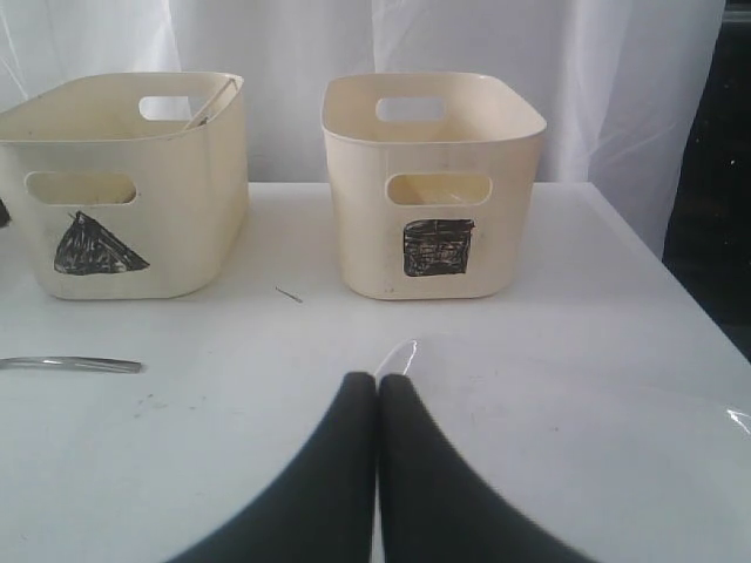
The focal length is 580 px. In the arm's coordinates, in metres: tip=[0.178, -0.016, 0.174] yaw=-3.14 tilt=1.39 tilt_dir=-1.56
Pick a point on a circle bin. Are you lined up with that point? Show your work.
Circle bin: at (431, 194)
Where the gripper would land if lowered straight down: below the picture
Gap right in the picture ≈ 0.048 m
Gap up in the picture ≈ 0.359 m
Picture right, in the arm's axes = (cos(yaw), sin(yaw)) = (cos(-3.14), sin(-3.14)) = (-1.000, -0.002)
Picture up, in the arm's axes = (-sin(yaw), cos(yaw)) = (0.002, -1.000)
Move = gap right × picture right + gap up × picture up = 0.048 × (-1.000, -0.002) + 0.359 × (0.002, -1.000) = (-0.047, -0.359) m
Target = tip + move = (0.178, -0.016) + (-0.047, -0.359) = (0.131, -0.375) m
Length of the move = √((-0.047)² + (-0.359)²) = 0.362 m
Lined up (within 0.02 m)? 0.362 ≥ 0.02, so no
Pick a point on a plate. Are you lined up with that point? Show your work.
Plate: at (635, 472)
Where the gripper would land if lowered straight down: below the picture
Gap right in the picture ≈ 0.143 m
Gap up in the picture ≈ 0.133 m
Picture right, in the arm's axes = (cos(yaw), sin(yaw)) = (cos(-3.14), sin(-3.14)) = (-1.000, -0.002)
Picture up, in the arm's axes = (-sin(yaw), cos(yaw)) = (0.002, -1.000)
Move = gap right × picture right + gap up × picture up = 0.143 × (-1.000, -0.002) + 0.133 × (0.002, -1.000) = (-0.143, -0.133) m
Target = tip + move = (0.178, -0.016) + (-0.143, -0.133) = (0.035, -0.149) m
Length of the move = √((-0.143)² + (-0.133)²) = 0.195 m
Lined up (within 0.02 m)? 0.195 ≥ 0.02, so no
